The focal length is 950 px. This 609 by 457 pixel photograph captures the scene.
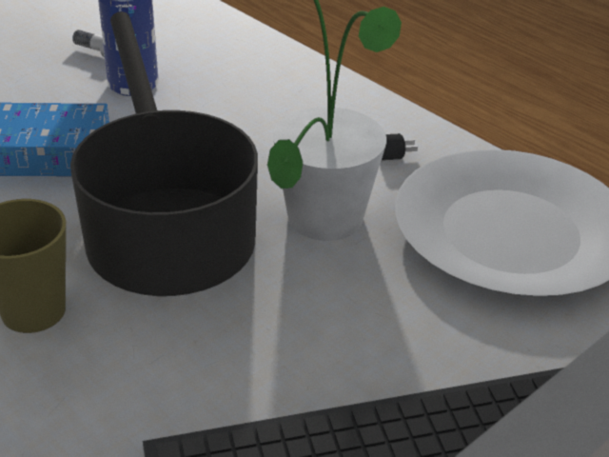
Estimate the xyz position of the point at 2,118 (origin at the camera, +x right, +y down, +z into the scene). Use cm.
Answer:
(-32.5, -11.8, 102.0)

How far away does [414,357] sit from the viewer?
809 millimetres

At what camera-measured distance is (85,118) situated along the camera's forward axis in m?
1.024

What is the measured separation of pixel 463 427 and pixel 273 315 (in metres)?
0.203

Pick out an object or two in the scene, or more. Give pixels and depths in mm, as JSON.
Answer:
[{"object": "pot", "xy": [165, 180], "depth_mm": 977}, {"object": "box", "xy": [9, 137], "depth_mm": 991}, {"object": "plate", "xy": [516, 222], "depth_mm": 956}, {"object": "charger", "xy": [397, 147], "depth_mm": 1027}]

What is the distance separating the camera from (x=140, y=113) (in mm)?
926

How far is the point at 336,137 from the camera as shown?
89.8 centimetres

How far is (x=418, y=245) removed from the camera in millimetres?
897

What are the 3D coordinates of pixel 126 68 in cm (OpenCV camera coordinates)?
(-18.4, -16.5, 97.8)

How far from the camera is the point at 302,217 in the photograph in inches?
36.10

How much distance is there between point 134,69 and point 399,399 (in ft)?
1.459

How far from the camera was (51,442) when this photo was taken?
2.385ft

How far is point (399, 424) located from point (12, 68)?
0.720 meters

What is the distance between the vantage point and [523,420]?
22.3cm

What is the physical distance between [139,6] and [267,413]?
20.75 inches
